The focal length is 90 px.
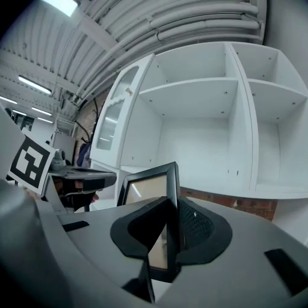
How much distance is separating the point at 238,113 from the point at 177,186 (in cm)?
29.3

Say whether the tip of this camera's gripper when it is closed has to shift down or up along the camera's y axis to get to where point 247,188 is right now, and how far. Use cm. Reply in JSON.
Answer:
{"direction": "down", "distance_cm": 2.2}

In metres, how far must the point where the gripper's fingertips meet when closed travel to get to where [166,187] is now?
0.017

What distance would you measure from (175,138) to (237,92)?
0.365 meters

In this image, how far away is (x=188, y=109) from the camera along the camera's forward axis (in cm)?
38.6

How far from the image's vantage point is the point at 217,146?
14.29 inches

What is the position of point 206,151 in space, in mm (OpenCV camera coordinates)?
(254, -11, 390)

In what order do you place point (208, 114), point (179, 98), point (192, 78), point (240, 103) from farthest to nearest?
1. point (192, 78)
2. point (208, 114)
3. point (179, 98)
4. point (240, 103)

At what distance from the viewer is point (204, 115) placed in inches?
15.25

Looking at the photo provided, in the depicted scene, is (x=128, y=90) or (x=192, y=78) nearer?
(x=128, y=90)

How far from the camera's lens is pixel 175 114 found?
45.6cm

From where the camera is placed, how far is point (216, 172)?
0.352 m

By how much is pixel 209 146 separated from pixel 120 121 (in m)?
0.416

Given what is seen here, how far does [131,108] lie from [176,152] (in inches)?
12.08

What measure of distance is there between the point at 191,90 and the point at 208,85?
6.6cm

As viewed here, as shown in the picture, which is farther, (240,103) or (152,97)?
(152,97)

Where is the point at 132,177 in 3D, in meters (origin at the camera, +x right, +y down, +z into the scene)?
(-0.041, 0.043, 0.165)

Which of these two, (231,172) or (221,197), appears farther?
(221,197)

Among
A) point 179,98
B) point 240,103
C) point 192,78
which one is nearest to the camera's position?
point 240,103

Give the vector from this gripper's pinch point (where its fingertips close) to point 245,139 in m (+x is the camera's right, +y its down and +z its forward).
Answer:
(0.200, -0.088, 0.041)

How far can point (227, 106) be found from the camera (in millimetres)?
268

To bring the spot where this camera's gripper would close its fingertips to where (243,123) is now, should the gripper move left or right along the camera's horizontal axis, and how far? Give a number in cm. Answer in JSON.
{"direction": "right", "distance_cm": 21.5}

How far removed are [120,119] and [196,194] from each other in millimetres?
526

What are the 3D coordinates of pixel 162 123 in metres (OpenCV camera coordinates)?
(0.052, -0.198, 0.558)

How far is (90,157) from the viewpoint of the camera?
485 millimetres

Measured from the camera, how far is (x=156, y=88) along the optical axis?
1.005 ft

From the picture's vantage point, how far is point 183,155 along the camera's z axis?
45.8 centimetres
